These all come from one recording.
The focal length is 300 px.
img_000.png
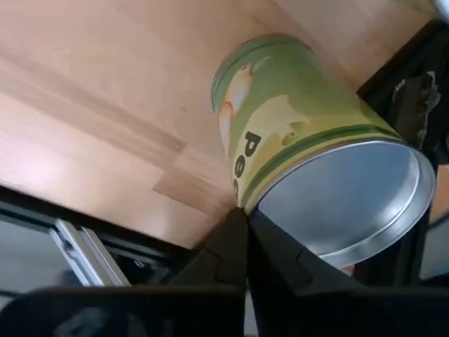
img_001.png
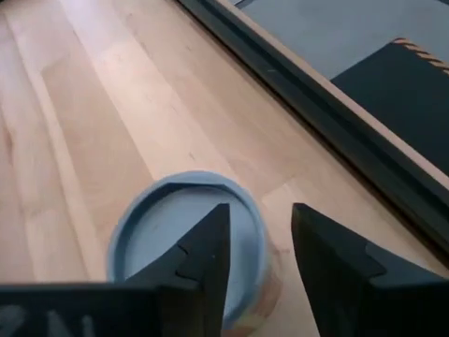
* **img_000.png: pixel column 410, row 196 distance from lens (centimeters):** 12.4
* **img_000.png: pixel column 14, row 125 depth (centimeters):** 16.7
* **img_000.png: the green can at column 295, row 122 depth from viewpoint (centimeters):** 10.2
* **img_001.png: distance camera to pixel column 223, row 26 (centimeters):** 24.3
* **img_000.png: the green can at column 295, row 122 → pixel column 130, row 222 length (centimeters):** 17.0
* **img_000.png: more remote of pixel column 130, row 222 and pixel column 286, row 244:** pixel column 130, row 222
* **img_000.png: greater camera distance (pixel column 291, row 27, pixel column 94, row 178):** pixel column 94, row 178
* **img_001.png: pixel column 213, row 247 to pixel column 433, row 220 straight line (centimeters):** 11.7
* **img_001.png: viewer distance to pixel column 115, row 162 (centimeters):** 22.3
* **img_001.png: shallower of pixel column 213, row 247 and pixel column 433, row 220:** pixel column 213, row 247
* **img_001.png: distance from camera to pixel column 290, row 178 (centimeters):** 18.1
